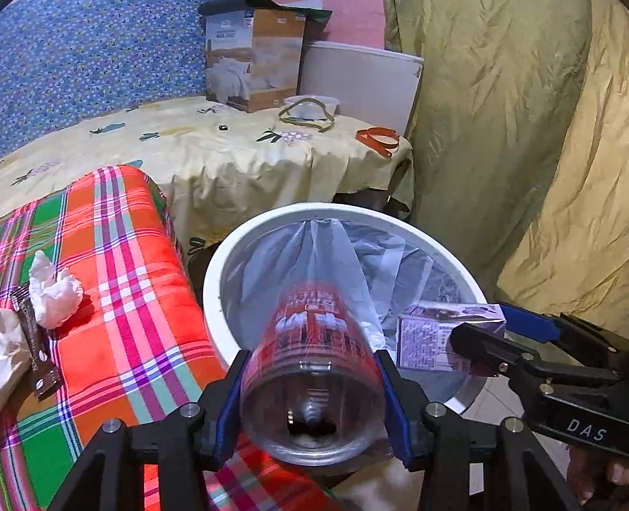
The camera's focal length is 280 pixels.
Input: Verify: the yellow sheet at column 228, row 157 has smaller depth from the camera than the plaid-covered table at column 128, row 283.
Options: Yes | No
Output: No
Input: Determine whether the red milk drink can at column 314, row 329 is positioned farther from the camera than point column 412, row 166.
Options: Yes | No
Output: No
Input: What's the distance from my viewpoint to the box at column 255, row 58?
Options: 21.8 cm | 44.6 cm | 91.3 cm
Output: 91.3 cm
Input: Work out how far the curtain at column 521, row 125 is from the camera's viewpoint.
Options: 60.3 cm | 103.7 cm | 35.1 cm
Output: 60.3 cm
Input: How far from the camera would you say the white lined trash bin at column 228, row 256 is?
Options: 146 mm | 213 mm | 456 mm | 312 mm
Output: 213 mm
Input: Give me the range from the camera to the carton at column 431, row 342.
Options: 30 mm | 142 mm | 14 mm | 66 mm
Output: 142 mm
